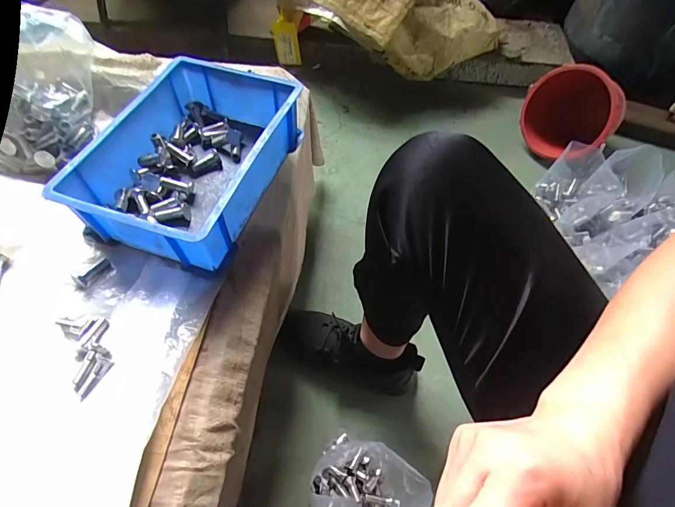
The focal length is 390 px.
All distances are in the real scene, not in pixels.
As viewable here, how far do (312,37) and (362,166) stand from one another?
1.127 feet

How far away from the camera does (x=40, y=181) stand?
44.9cm

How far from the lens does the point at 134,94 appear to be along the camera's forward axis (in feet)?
1.677

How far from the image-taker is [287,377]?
63.7 centimetres

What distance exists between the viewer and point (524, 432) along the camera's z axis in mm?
209

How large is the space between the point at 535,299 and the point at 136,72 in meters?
0.547

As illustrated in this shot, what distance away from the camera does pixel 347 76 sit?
0.985 meters

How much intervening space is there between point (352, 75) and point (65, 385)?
90.3cm

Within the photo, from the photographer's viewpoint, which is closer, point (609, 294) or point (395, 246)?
point (395, 246)

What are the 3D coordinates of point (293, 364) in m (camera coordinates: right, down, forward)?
(-0.072, 0.182, 0.640)

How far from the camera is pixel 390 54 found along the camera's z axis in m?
0.892

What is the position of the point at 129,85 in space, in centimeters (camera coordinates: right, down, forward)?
(-27.0, -21.8, 50.7)

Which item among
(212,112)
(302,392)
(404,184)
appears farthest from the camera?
(302,392)

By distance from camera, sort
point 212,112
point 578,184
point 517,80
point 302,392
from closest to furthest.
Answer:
1. point 212,112
2. point 302,392
3. point 578,184
4. point 517,80

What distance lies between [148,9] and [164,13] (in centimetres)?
3.6

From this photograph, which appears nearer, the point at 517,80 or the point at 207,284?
the point at 207,284

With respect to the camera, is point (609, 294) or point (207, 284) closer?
point (207, 284)

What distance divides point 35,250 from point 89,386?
179mm

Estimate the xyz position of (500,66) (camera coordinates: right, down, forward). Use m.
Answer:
(0.433, -0.498, 1.042)

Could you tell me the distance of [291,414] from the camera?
2.040ft

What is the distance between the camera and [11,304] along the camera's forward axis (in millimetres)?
377

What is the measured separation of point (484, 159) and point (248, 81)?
0.288m

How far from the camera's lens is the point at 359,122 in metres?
0.950
